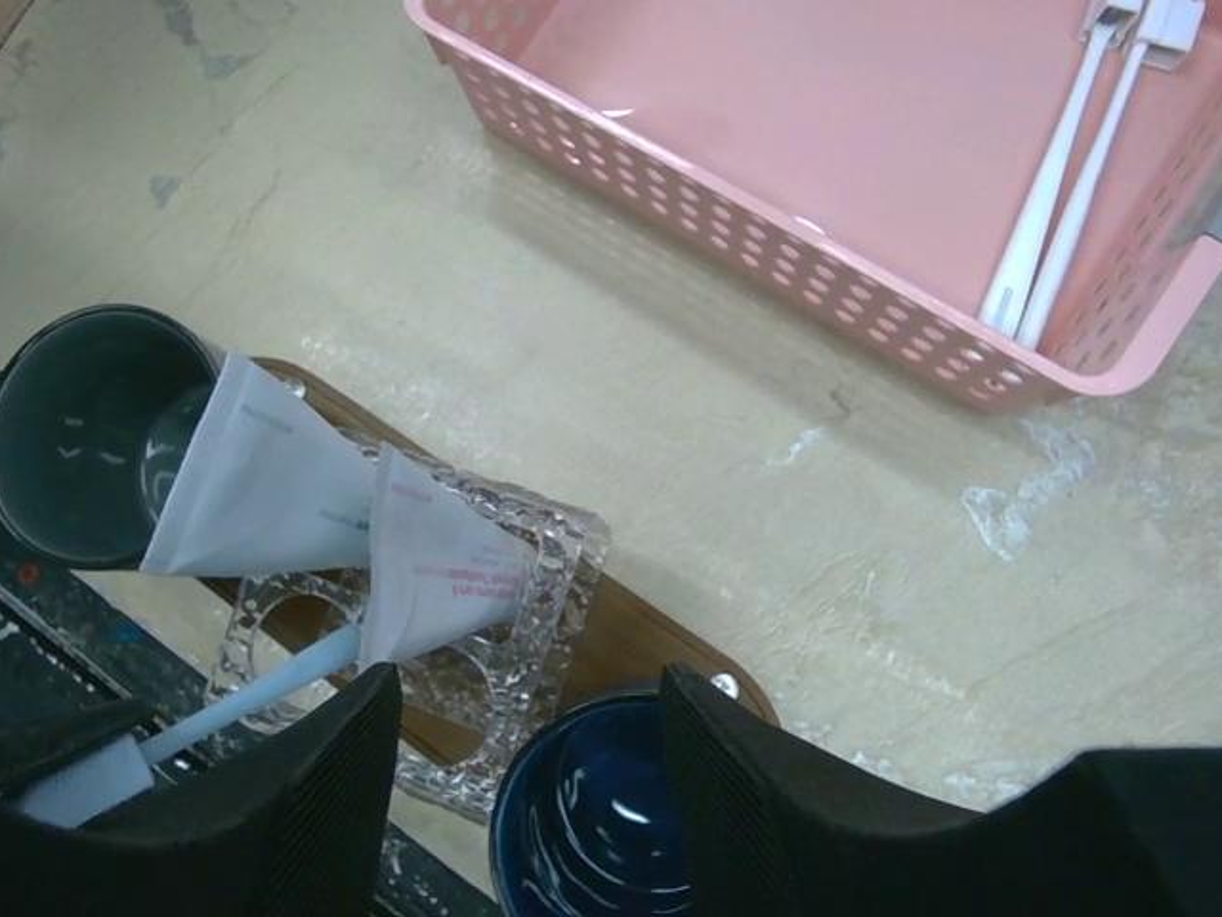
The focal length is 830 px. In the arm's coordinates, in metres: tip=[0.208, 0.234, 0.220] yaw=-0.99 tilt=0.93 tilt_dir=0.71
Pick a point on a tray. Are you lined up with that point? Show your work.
Tray: pixel (632, 640)
Where the gripper would land if lowered vertically: (614, 644)
Offset right in the image ~ 0.007 m
Offset up in the image ~ 0.001 m
Image right, in the arm's axes = (cos(yaw), sin(yaw)) = (cos(-0.99), sin(-0.99)) = (0.549, -0.836)
Image up, in the arm's axes = (-sin(yaw), cos(yaw)) = (0.836, 0.549)
Move = offset right * image right + offset up * image up = 0.007 * (0.549, -0.836) + 0.001 * (0.836, 0.549) = (0.005, -0.005) m
Target = tip + move = (0.208, 0.234) + (0.005, -0.005) = (0.213, 0.229) m
Distance to move = sqrt(0.005**2 + (-0.005)**2) = 0.007 m
Lined up (within 0.02 m)? 0.007 < 0.02, so yes
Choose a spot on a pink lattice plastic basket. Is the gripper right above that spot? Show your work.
Pink lattice plastic basket: pixel (818, 132)
Where the gripper would land if lowered vertically: (614, 644)
Offset right in the image ~ 0.095 m
Offset up in the image ~ 0.221 m
Image right, in the arm's axes = (cos(yaw), sin(yaw)) = (cos(-0.99), sin(-0.99)) = (0.549, -0.836)
Image up, in the arm's axes = (-sin(yaw), cos(yaw)) = (0.836, 0.549)
Move = offset right * image right + offset up * image up = 0.095 * (0.549, -0.836) + 0.221 * (0.836, 0.549) = (0.237, 0.042) m
Target = tip + move = (0.208, 0.234) + (0.237, 0.042) = (0.445, 0.276) m
Distance to move = sqrt(0.237**2 + 0.042**2) = 0.241 m
Lined up (within 0.02 m)? 0.241 >= 0.02, so no
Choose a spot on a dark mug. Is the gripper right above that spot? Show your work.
Dark mug: pixel (92, 402)
Where the gripper would land if lowered vertically: (614, 644)
Offset right in the image ~ -0.192 m
Offset up in the image ~ 0.092 m
Image right, in the arm's axes = (cos(yaw), sin(yaw)) = (cos(-0.99), sin(-0.99)) = (0.549, -0.836)
Image up, in the arm's axes = (-sin(yaw), cos(yaw)) = (0.836, 0.549)
Move = offset right * image right + offset up * image up = -0.192 * (0.549, -0.836) + 0.092 * (0.836, 0.549) = (-0.028, 0.211) m
Target = tip + move = (0.208, 0.234) + (-0.028, 0.211) = (0.180, 0.445) m
Distance to move = sqrt((-0.028)**2 + 0.211**2) = 0.213 m
Lined up (within 0.02 m)? 0.213 >= 0.02, so no
